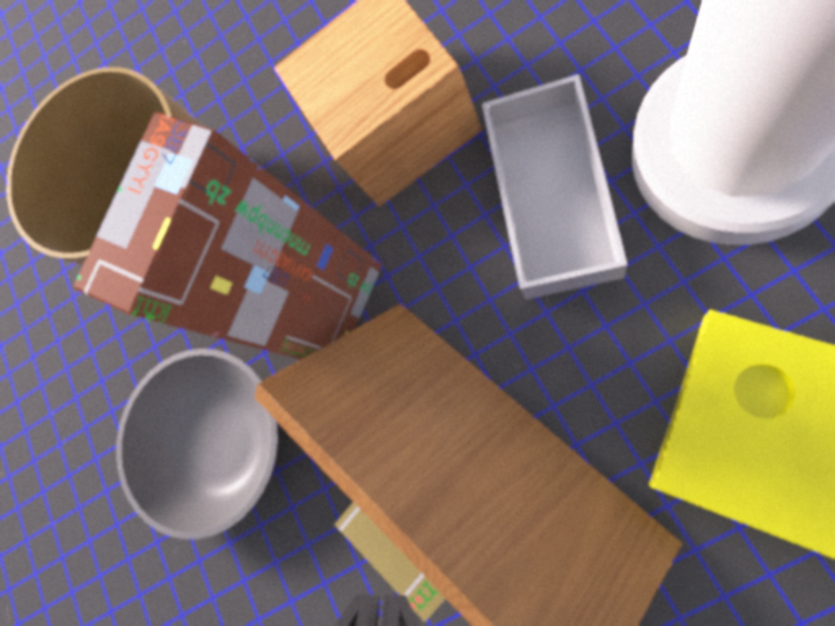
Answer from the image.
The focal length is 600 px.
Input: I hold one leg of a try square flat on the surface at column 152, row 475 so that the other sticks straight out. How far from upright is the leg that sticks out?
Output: 51 degrees
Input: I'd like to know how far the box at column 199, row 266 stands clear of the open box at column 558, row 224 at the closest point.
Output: 6.8 cm
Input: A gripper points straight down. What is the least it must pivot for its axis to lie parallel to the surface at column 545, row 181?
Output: 90 degrees
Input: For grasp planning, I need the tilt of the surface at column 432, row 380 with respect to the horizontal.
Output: 47 degrees
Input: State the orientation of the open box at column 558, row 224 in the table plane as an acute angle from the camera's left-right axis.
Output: 81 degrees
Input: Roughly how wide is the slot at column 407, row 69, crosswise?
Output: 1.1 cm
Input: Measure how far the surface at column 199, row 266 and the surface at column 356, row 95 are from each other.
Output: 12.2 cm
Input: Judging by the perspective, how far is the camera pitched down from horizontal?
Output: 70 degrees
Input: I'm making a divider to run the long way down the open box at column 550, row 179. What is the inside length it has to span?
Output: 8.9 cm
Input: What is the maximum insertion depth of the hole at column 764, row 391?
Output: 0.6 cm
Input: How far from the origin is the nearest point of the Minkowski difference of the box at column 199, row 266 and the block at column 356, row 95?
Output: 2.9 cm
